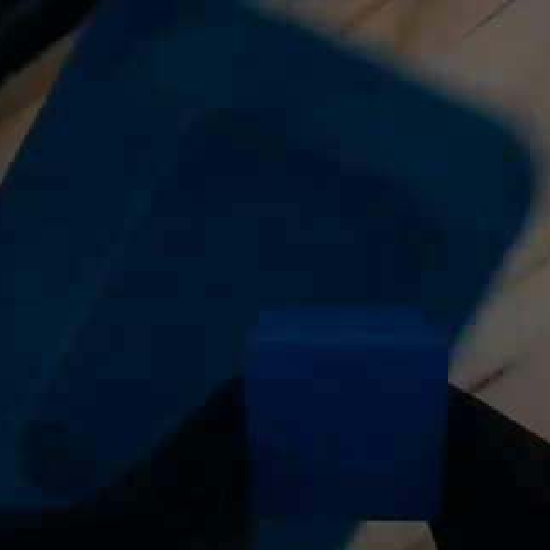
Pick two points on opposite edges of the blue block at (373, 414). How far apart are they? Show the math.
True size ≈ 3.1 cm
Edge pixels: (247, 414), (445, 414)
Size in pixels = 445 − 247 = 198 px
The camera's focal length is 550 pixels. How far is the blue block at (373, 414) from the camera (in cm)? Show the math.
Distance from the camera = focal length × true size / size in pixels = 550 × 3.1 / 198 = 8.6 cm
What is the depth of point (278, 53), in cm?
16.1
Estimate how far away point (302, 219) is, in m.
0.20
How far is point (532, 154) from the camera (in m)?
0.14
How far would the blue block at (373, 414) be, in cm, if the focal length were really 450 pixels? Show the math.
Distance from the camera = focal length × true size / size in pixels = 450 × 3.1 / 198 = 7.0 cm
